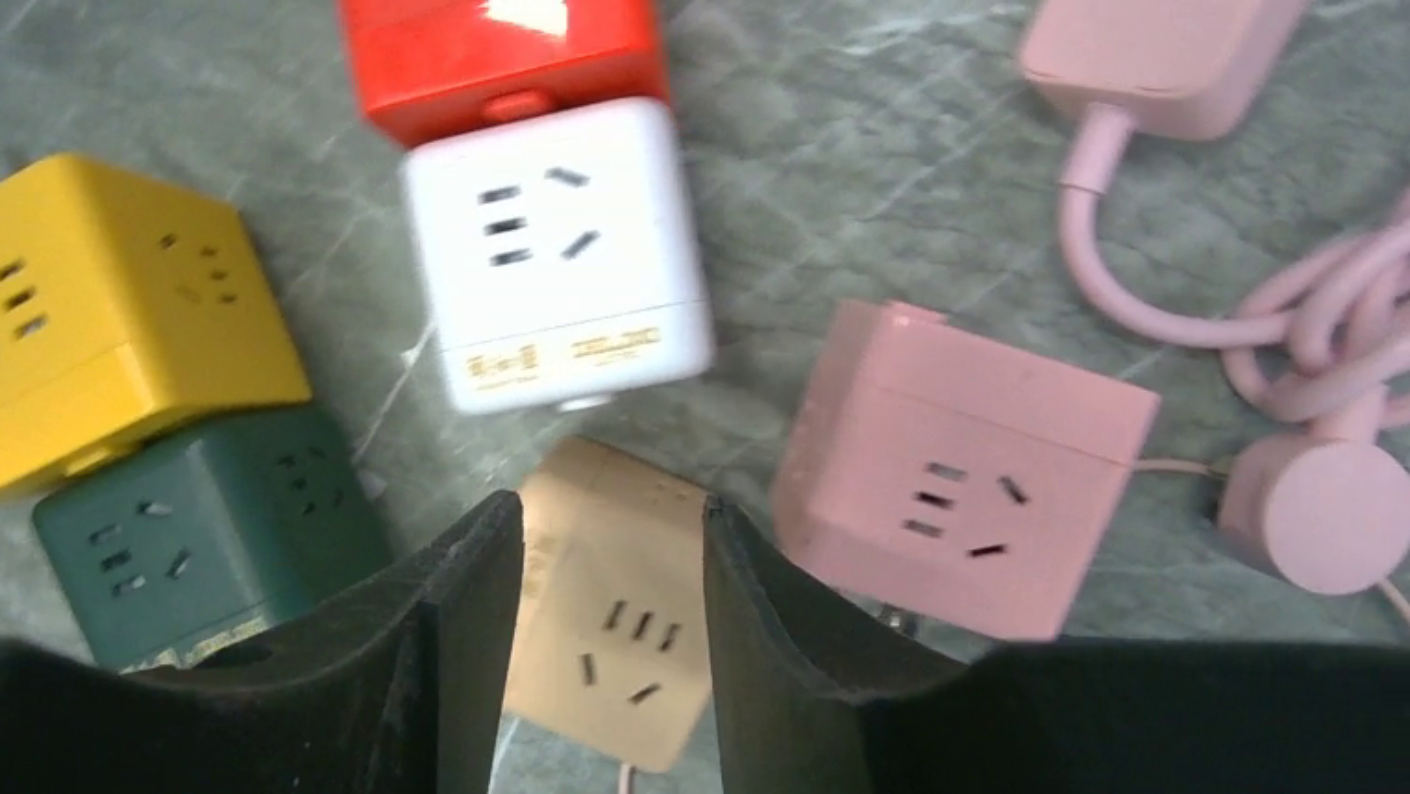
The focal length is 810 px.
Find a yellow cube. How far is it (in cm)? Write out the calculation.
Location: (78, 311)
Edge pixels: (19, 172), (133, 447)
Size in the image = sqrt((133 - 19)^2 + (447 - 172)^2) = 298 px
True size: about 6.2 cm
Depth = focal length * true size / size in the image = 810 * 6.2 / 298 = 16.9 cm
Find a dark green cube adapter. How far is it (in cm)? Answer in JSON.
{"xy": [213, 533], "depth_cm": 17.8}
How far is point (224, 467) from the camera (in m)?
0.181
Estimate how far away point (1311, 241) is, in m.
0.205
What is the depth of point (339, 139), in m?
0.218
